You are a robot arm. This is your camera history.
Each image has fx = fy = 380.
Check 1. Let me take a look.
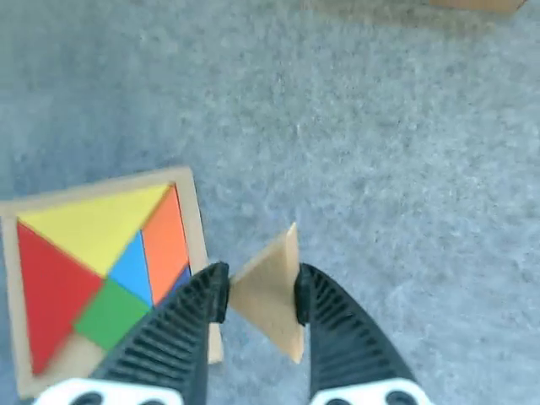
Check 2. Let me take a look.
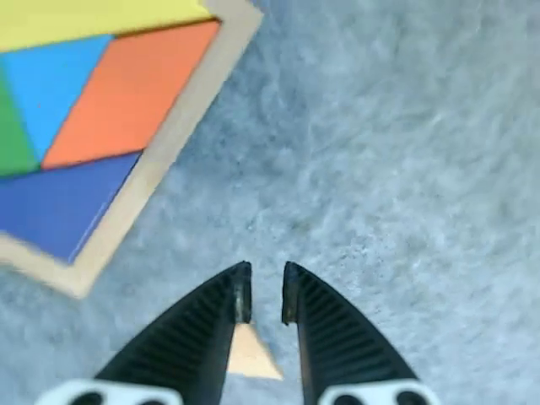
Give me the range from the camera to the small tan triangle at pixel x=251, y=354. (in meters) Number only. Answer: 0.166
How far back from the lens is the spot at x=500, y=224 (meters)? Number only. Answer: 0.171
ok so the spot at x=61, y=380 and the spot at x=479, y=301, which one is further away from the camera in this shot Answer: spot at x=479, y=301
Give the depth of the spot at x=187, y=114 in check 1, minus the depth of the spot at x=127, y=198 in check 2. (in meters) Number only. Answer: 0.121
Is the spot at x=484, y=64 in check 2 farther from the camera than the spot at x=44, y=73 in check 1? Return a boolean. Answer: False
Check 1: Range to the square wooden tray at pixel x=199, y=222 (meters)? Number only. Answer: 0.235
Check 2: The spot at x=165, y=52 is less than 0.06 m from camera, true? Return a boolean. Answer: False
